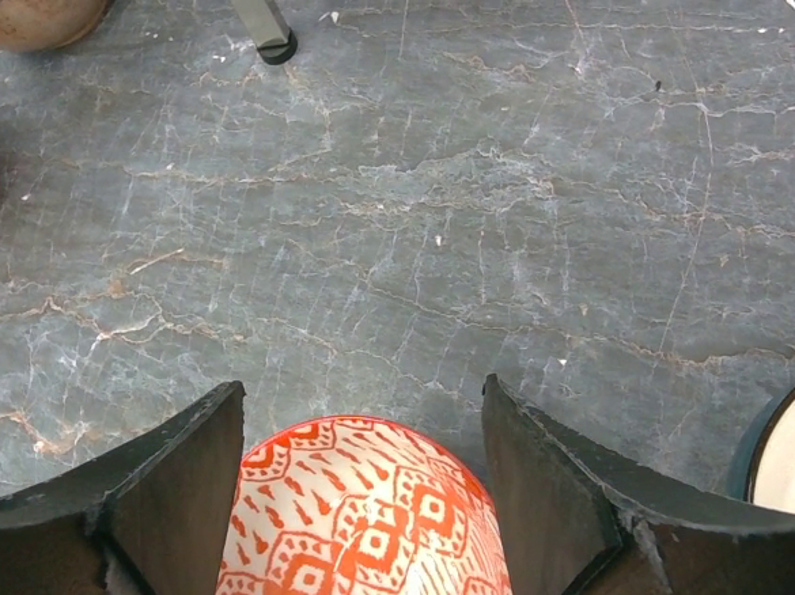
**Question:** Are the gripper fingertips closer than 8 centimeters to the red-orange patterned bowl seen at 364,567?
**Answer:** no

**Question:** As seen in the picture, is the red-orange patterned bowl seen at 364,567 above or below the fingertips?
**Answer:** below

